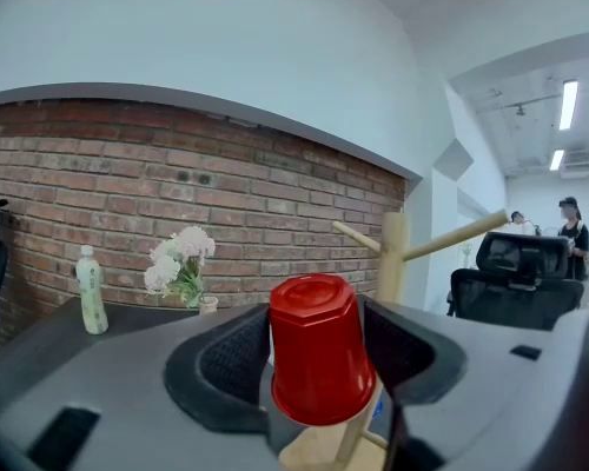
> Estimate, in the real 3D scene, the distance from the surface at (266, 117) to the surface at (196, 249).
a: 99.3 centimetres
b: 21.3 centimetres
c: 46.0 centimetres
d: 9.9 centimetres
c: 46.0 centimetres
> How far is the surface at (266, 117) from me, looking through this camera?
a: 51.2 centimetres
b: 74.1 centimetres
a: 51.2 centimetres
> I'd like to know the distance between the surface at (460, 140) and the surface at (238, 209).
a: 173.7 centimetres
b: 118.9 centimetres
b: 118.9 centimetres
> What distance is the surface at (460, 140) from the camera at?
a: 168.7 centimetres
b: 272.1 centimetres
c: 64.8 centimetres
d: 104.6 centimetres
c: 64.8 centimetres
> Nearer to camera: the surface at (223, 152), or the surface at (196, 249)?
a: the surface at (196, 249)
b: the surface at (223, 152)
a: the surface at (196, 249)
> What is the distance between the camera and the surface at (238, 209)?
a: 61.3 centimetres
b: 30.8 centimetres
a: 61.3 centimetres
